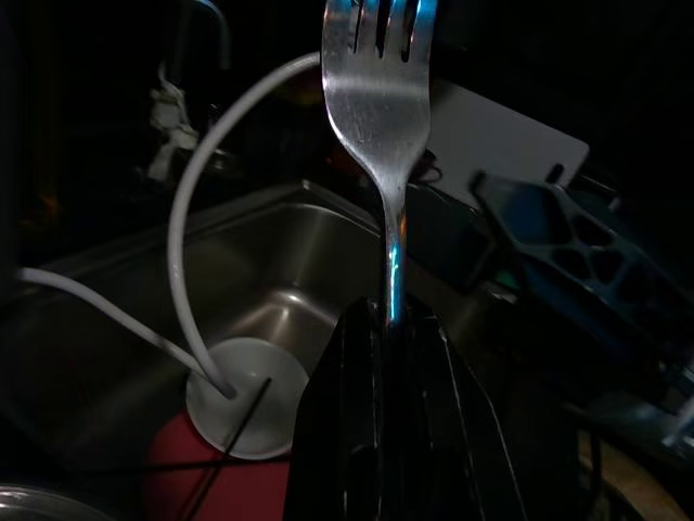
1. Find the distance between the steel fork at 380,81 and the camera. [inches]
4.4 inches.
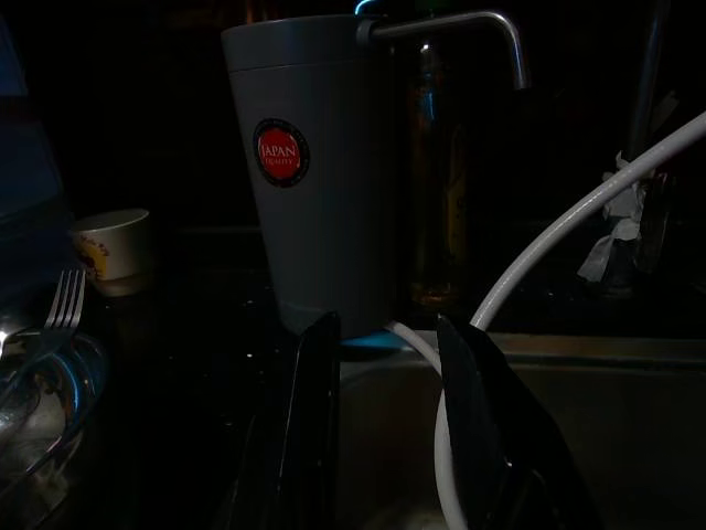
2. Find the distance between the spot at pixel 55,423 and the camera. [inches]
8.6 inches.
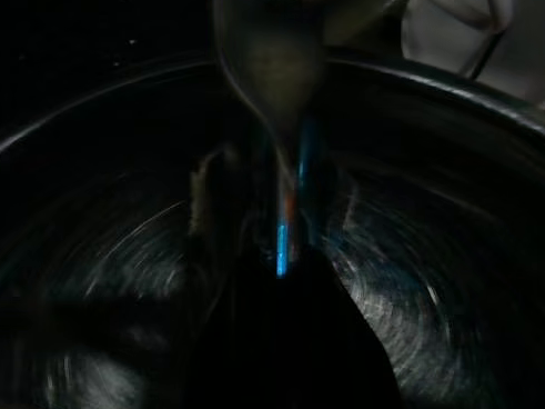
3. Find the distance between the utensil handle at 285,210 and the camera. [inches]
3.4 inches.
